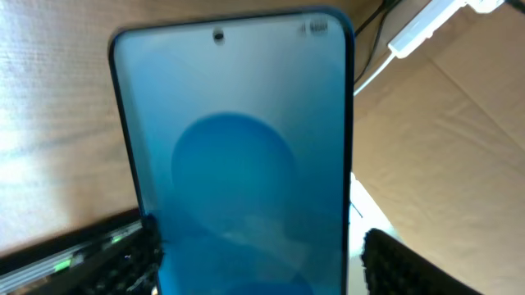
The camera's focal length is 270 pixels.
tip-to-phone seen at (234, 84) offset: 1 cm to the left; 5 cm up; 1 cm forward
